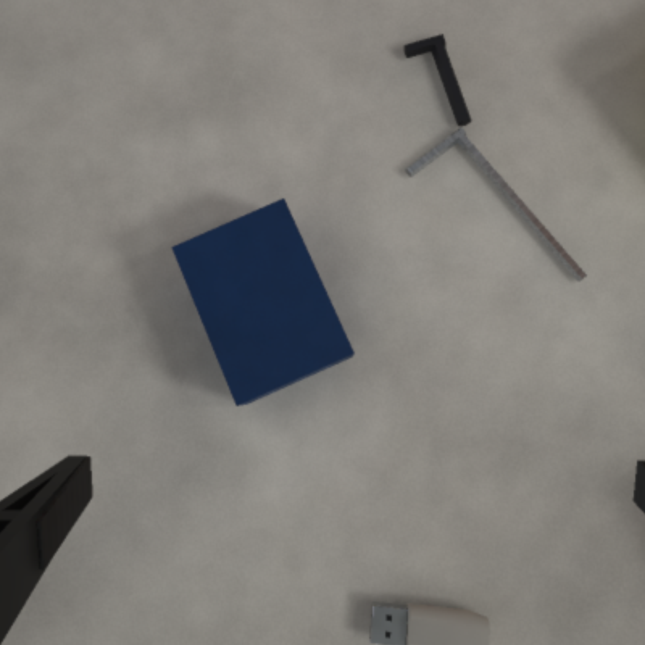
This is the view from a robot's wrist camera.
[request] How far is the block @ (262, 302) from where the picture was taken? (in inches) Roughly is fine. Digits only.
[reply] 8
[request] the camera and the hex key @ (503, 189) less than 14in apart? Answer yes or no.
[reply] Yes
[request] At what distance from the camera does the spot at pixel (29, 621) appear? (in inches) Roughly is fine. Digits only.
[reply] 9
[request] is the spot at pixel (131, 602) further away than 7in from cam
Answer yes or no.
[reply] Yes
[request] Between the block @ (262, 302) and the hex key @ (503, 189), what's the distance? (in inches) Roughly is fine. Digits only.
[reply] 4
